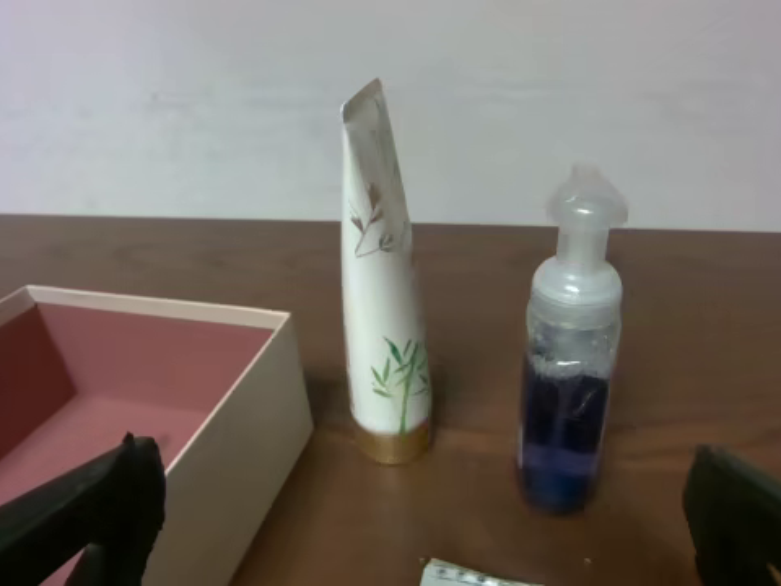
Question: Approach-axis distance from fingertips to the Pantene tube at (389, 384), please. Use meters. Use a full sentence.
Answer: The axial distance from the jaws to the Pantene tube at (389, 384) is 0.165 m.

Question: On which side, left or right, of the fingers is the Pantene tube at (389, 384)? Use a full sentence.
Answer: In the photo, the Pantene tube at (389, 384) is found to the left of the gripper.

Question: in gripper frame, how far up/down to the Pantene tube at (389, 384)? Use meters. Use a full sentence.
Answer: The up/down offset of the Pantene tube at (389, 384) from the tool axis, in the tool frame, is 0.092 m down.

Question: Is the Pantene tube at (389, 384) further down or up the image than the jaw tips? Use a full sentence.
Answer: In the image, the Pantene tube at (389, 384) appears further up.

